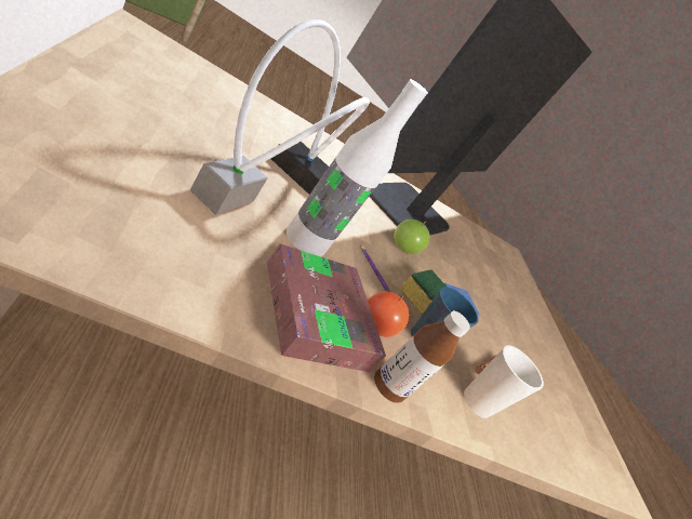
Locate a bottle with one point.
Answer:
(420, 357)

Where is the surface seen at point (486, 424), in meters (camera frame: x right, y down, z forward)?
(0.211, 0.248, 0.745)

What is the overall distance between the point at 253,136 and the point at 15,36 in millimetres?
412

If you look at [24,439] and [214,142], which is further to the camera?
[24,439]

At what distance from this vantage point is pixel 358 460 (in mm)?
1763

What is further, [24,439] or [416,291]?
[24,439]

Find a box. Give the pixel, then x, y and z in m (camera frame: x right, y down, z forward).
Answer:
[322, 310], at (-0.030, 0.067, 0.644)

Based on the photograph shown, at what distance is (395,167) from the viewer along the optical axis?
2.968 ft

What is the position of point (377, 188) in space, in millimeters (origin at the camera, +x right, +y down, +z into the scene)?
(73, -161, 1125)

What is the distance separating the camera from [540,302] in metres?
1.235

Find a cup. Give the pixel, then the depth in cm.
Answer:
[503,383], 70.6 cm

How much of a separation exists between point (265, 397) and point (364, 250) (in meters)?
1.017

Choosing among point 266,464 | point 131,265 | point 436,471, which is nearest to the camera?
point 131,265

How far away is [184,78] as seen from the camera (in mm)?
982

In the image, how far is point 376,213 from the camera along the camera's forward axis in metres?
1.052

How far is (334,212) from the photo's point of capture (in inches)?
29.30

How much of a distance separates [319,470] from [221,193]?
48.33 inches

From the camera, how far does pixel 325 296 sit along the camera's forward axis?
0.670 metres

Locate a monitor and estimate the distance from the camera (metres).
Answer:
(473, 101), 0.909 metres

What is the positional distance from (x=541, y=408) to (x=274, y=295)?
53.1 cm

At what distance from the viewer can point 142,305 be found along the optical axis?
0.539 m
